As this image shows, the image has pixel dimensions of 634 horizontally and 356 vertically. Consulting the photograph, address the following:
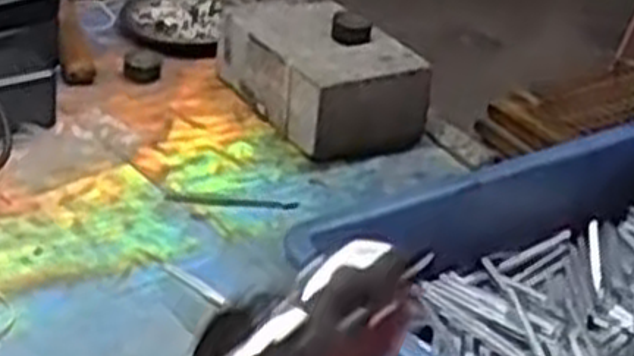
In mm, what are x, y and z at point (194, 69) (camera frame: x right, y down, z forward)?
(-98, -86, 879)

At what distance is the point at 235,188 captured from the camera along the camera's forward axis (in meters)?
0.747

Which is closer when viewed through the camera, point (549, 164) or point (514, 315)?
point (514, 315)

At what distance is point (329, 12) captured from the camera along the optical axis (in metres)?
0.852

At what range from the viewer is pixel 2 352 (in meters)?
0.590

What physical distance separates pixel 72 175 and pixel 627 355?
0.365 metres

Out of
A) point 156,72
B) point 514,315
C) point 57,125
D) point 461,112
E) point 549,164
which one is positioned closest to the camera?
point 514,315

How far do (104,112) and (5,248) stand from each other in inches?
6.50

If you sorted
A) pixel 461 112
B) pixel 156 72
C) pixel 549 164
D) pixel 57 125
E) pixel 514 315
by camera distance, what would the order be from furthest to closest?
pixel 461 112, pixel 156 72, pixel 57 125, pixel 549 164, pixel 514 315

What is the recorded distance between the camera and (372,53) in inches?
31.91

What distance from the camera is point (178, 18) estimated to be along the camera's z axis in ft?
3.099

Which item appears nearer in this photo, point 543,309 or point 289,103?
point 543,309

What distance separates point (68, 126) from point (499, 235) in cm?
30.4

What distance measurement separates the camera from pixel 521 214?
27.31 inches

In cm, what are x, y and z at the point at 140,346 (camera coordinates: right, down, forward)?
(-9.8, 9.3, 61.5)

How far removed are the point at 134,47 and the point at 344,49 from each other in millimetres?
196

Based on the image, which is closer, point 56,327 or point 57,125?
point 56,327

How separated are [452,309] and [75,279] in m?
0.218

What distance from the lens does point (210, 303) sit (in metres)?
0.646

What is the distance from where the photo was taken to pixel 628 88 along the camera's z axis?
1.188m

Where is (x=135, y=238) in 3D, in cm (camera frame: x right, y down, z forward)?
(-11.3, 3.7, 69.0)

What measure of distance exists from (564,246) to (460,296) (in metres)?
0.099

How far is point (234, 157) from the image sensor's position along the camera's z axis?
781mm
